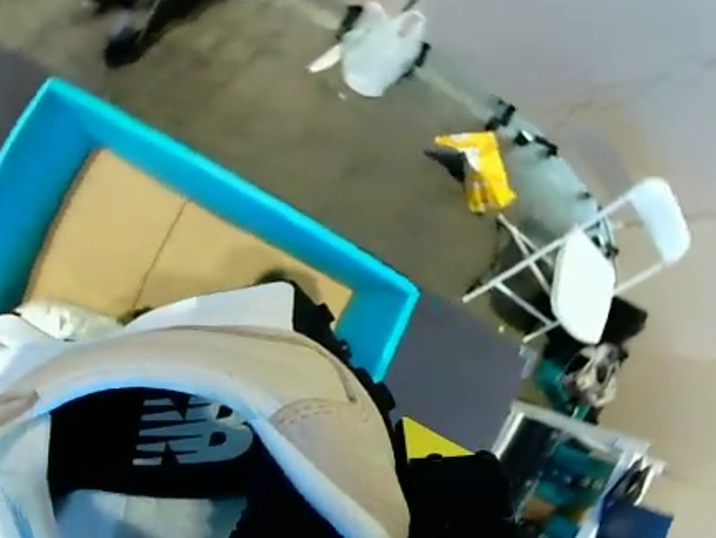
distance camera to the point at x=597, y=337 - 1.072 m
farther from lens, the point at x=160, y=379 or the point at x=613, y=520 - The point at x=613, y=520
camera range to the point at x=529, y=98 - 1.322 m
camera range to the point at x=479, y=289 - 1.328 m
the point at x=597, y=337 → the point at x=160, y=379 length - 1.393 m
depth reading for the point at x=258, y=75 - 1.121 m
